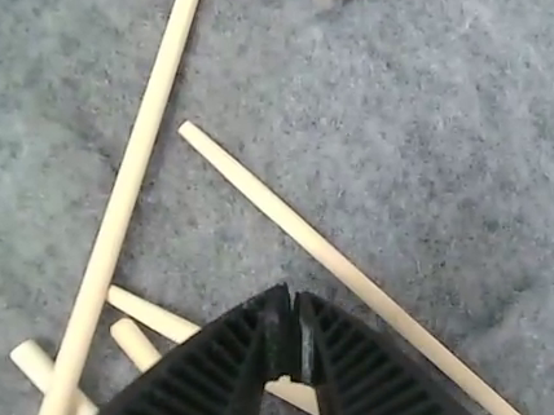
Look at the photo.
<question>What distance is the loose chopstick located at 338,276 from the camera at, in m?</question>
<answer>0.159 m.</answer>
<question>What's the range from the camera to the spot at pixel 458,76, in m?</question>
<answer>0.183 m.</answer>
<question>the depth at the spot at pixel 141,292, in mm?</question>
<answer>147 mm.</answer>
